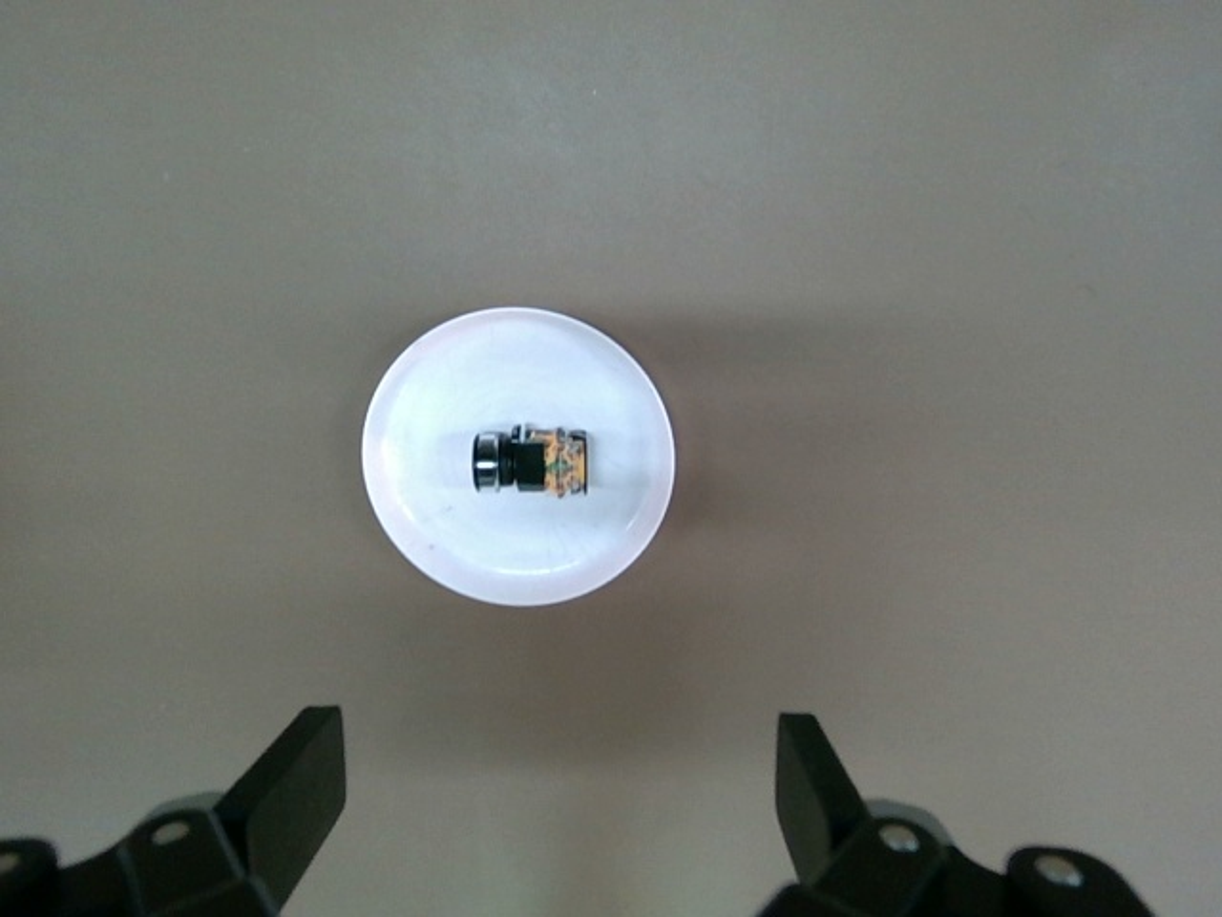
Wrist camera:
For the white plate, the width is 18.4 cm.
